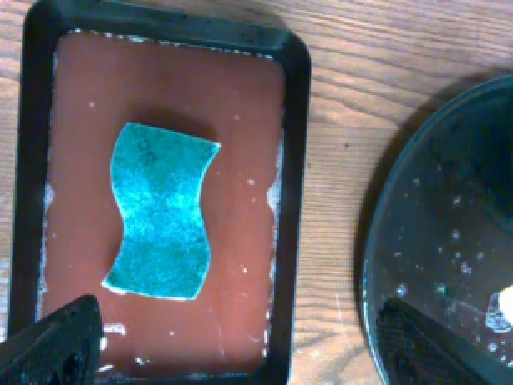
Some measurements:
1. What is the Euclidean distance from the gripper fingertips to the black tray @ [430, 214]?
275 millimeters
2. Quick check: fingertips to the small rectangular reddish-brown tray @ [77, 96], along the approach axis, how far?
182 millimeters
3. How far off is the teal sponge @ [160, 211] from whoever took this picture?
241 millimeters
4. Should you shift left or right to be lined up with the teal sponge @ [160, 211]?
Left
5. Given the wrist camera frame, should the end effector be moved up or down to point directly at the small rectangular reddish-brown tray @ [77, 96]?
Up
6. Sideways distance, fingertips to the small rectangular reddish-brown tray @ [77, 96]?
116 millimeters left
